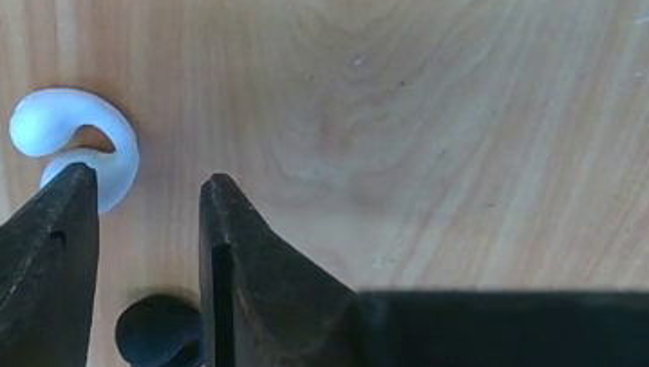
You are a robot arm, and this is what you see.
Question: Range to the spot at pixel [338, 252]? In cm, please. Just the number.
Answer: 17.7

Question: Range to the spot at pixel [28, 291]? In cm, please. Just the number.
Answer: 8.6

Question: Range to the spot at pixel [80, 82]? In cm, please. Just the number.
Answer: 14.7

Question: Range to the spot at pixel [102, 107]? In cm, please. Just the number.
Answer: 14.9

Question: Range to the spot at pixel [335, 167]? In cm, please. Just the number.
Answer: 16.2

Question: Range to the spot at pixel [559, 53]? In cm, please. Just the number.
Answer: 14.7

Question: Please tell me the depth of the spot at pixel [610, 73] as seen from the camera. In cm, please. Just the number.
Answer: 15.0

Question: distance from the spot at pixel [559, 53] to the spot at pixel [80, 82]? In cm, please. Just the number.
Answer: 8.9

